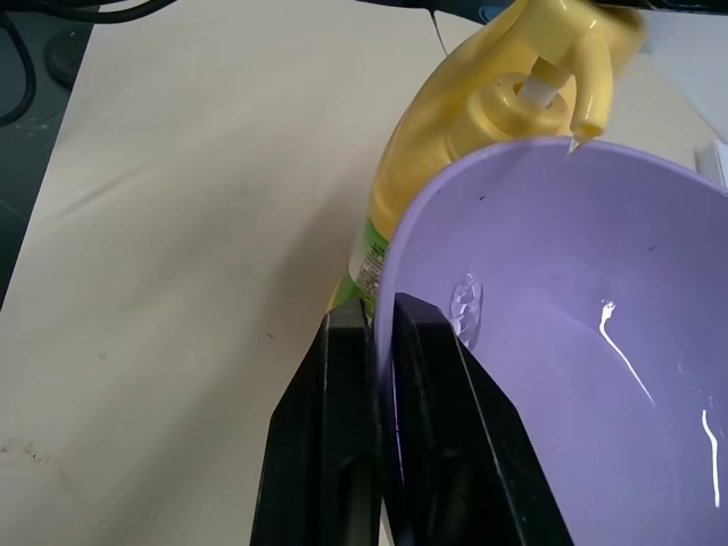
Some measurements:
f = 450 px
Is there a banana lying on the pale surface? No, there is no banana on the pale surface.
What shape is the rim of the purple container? The rim of the purple container is rounded.
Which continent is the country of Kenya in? Kenya is in Africa.
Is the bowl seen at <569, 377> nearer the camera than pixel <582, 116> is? No
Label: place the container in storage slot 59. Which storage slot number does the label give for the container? The label gives storage slot 59.
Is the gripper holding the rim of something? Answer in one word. Yes
